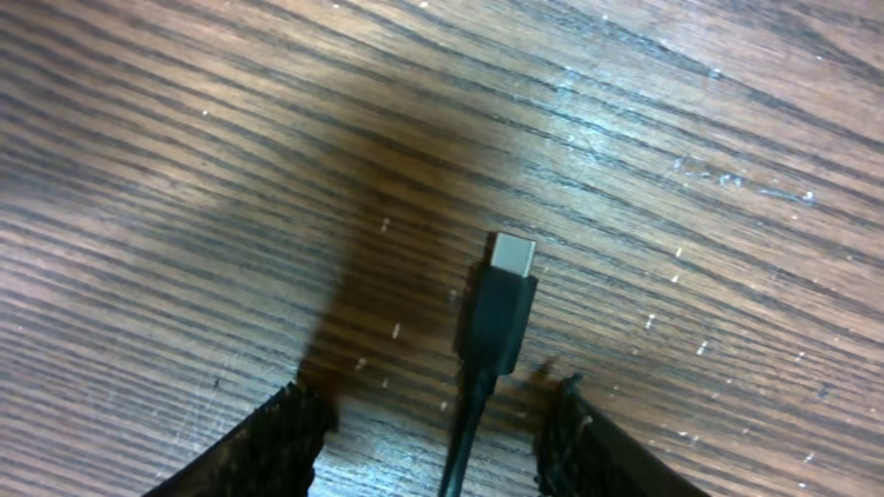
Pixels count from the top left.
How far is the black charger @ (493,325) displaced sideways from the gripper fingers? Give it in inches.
right 0.5 in
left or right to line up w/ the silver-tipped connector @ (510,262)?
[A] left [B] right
[B]
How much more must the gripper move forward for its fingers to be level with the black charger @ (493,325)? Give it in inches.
0.3 in
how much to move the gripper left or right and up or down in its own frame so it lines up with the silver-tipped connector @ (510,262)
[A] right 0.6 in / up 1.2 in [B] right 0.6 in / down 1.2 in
[A]
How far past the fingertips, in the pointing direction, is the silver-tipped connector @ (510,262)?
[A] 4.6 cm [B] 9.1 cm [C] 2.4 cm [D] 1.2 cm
[D]
